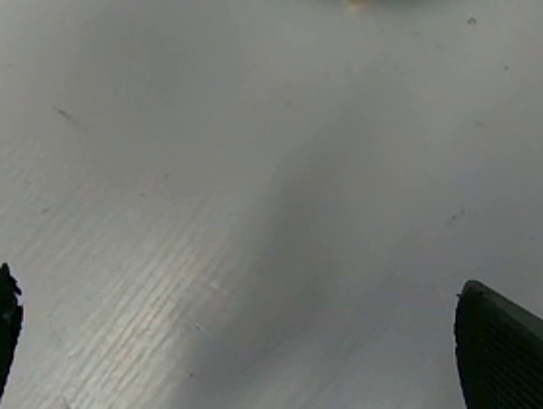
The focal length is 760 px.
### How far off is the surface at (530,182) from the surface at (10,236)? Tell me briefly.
19.9 cm or so.

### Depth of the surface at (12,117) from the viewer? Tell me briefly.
It's about 29.6 cm away.

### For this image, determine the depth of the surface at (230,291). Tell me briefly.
About 28.7 cm from the camera.

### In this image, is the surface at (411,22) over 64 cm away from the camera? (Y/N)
N

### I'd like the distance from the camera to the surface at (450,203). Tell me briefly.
The depth is 29.0 cm.

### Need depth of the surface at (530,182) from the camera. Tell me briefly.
Depth: 29.1 cm.

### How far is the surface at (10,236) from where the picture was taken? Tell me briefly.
It's 29.0 cm away.

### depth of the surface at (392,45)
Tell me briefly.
Roughly 29.8 cm from the viewpoint.

